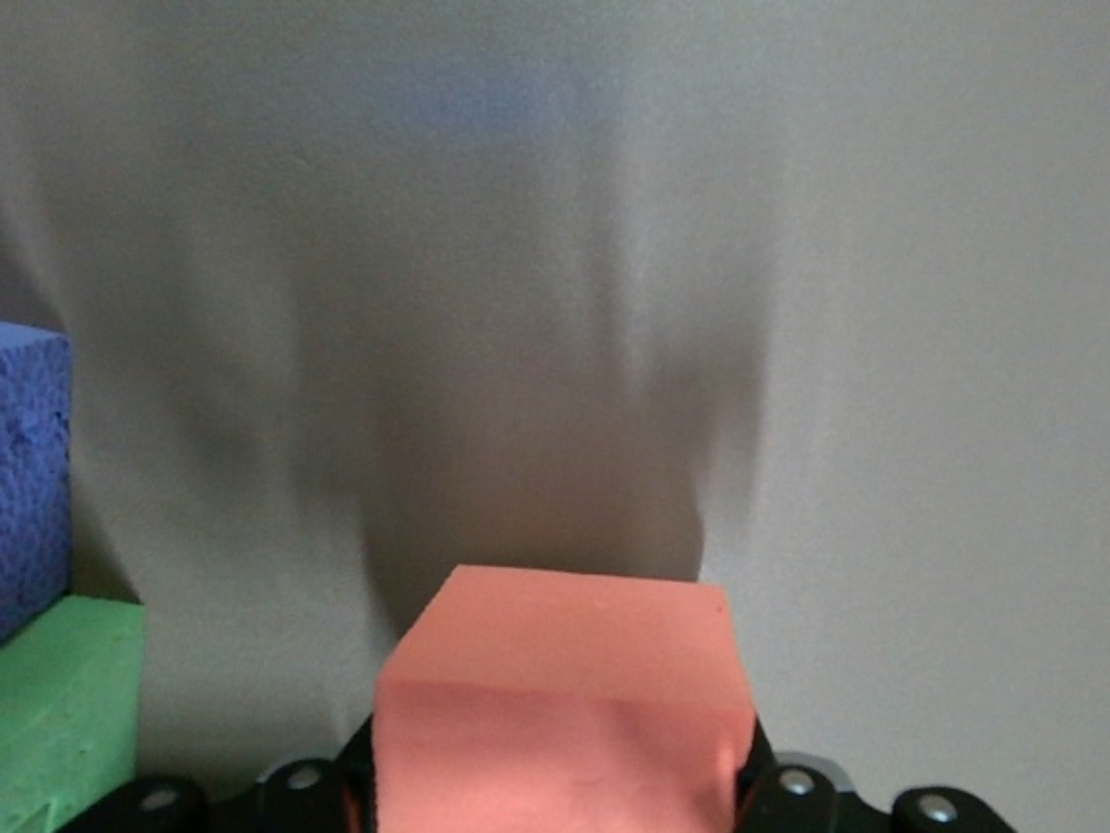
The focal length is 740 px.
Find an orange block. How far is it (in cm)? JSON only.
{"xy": [563, 717], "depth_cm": 11.7}
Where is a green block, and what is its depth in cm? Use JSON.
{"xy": [69, 669], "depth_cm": 14.6}
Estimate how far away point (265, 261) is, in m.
0.148
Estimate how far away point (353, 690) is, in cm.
18.3
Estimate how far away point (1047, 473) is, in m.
0.186
